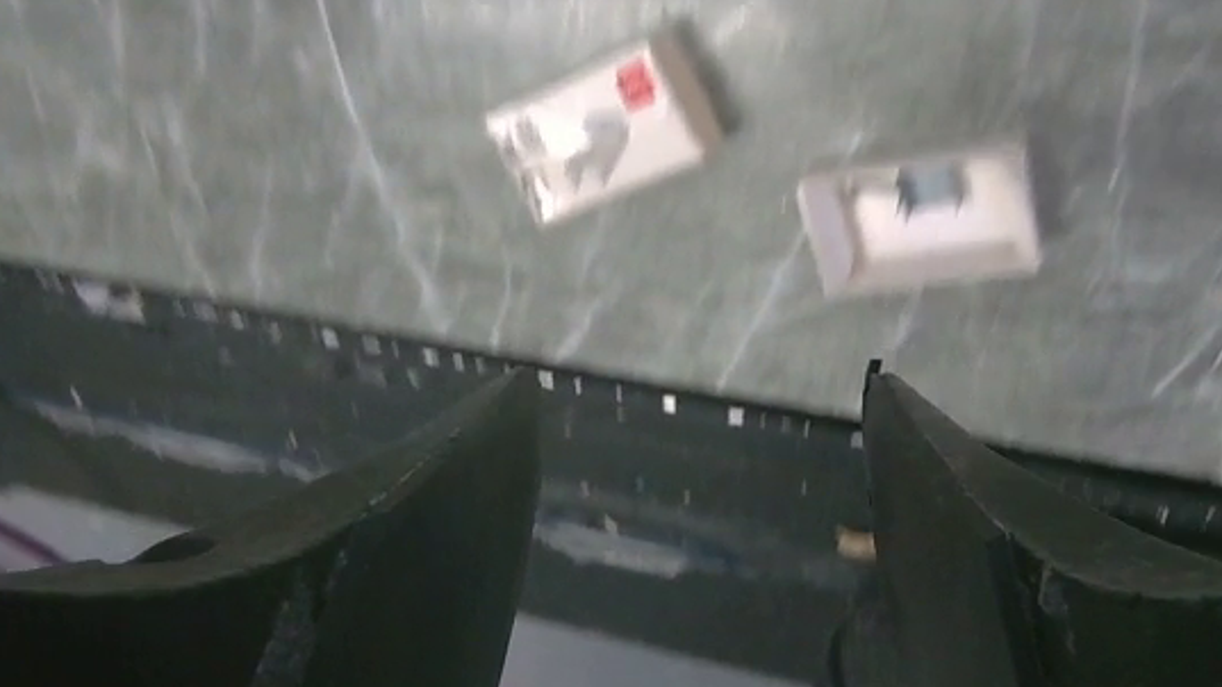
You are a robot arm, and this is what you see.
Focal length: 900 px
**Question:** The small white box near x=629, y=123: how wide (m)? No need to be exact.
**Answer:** 0.03 m

